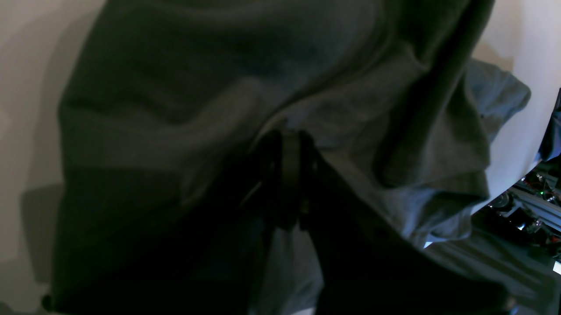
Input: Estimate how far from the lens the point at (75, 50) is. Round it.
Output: Approx. 8 centimetres.
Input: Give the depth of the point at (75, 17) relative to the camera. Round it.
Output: Approx. 8 centimetres.
